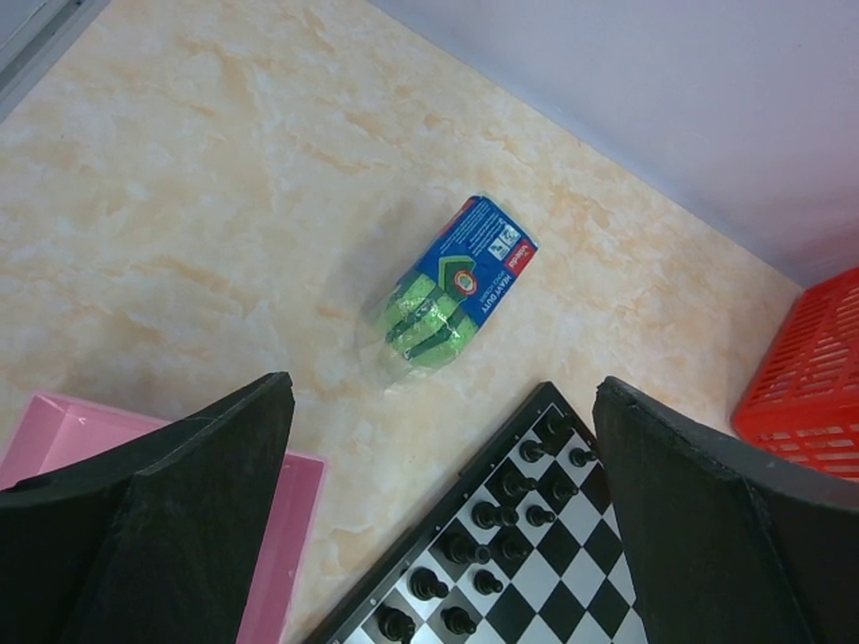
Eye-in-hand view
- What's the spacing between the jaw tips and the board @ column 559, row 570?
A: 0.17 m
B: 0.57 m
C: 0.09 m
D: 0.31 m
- D
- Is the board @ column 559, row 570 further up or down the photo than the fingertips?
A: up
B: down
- B
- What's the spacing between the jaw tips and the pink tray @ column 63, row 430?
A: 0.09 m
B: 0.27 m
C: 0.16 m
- B
